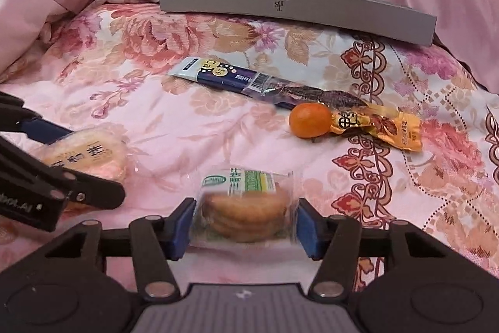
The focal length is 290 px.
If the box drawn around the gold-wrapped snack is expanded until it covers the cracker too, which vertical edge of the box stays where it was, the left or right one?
Right

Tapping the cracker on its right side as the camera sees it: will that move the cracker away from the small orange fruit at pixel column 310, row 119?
Yes

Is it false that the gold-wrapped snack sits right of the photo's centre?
No

